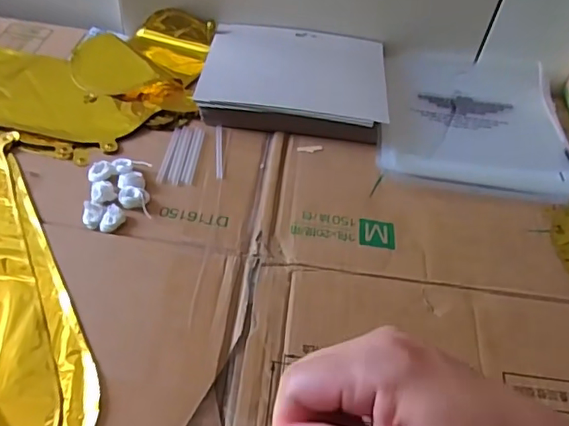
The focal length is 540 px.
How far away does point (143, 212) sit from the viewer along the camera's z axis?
496 mm

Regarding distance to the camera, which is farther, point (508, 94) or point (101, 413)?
point (508, 94)

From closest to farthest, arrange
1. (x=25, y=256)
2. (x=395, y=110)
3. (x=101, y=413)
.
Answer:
(x=101, y=413) → (x=25, y=256) → (x=395, y=110)

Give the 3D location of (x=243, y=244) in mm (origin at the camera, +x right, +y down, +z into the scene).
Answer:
(-37, 29, 487)

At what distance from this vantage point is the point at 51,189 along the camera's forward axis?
512mm

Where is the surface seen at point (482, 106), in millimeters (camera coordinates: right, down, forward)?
(244, -131, 661)

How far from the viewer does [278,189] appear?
0.541 meters

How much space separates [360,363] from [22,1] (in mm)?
975

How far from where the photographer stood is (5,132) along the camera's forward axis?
0.553 m

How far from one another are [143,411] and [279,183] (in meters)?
0.258

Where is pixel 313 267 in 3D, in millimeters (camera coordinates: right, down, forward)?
(25, 48, 473)

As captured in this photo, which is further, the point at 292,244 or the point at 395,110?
the point at 395,110

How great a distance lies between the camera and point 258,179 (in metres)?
0.549

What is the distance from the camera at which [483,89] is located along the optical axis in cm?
68.8

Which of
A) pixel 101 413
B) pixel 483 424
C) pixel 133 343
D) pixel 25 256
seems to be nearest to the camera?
pixel 483 424

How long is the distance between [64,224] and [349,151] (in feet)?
0.980

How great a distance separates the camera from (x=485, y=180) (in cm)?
57.8

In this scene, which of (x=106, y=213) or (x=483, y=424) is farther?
(x=106, y=213)

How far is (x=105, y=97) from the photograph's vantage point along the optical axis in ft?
1.985

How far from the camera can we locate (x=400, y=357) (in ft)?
0.687

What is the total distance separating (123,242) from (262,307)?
138 mm

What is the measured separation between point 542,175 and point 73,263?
481 millimetres

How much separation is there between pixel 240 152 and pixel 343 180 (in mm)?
114
